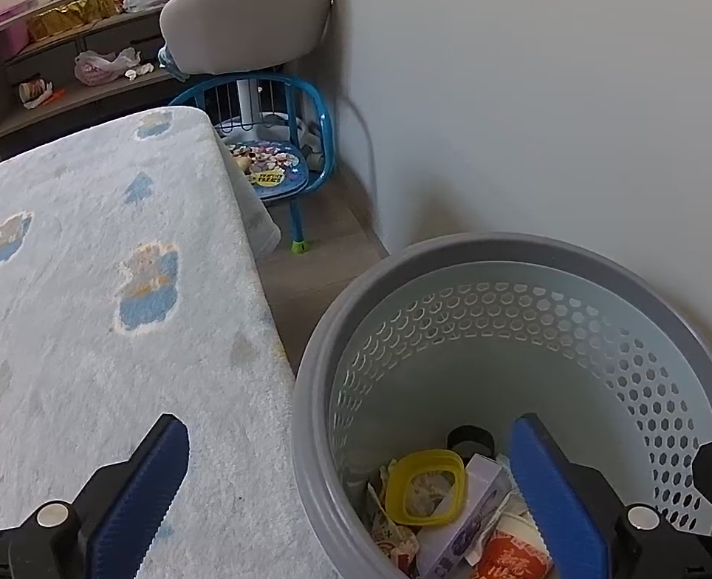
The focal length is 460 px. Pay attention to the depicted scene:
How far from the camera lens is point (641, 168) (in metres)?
0.322

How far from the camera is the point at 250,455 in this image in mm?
212

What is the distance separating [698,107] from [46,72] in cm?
168.8

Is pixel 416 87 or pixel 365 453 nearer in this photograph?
pixel 365 453

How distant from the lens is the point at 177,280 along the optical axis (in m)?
0.301

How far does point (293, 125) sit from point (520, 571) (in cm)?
99.9

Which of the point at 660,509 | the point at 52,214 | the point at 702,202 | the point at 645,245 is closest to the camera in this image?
the point at 660,509

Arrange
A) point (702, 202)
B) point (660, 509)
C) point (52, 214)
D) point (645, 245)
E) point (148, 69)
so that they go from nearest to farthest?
point (660, 509)
point (702, 202)
point (645, 245)
point (52, 214)
point (148, 69)

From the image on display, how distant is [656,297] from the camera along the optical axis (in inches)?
10.17

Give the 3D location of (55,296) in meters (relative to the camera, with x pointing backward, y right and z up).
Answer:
(-0.293, -0.229, -0.002)

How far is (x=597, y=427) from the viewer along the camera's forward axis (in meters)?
0.321

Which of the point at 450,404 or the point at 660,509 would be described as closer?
the point at 660,509

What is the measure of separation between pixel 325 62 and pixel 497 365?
920 millimetres

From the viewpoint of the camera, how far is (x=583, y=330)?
0.310 meters

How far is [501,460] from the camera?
1.357 feet

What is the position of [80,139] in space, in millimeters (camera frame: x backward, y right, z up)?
(-492, -358, 200)

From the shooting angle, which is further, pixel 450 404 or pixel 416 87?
pixel 416 87

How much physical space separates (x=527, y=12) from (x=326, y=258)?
69.8 cm

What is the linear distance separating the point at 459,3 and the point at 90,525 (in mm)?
603

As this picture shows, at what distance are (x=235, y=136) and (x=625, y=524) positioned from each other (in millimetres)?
1143

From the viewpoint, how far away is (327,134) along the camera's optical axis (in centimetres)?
85.6

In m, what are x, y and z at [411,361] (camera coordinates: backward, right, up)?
(-0.330, 0.041, -0.052)

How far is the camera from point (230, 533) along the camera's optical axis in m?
0.183
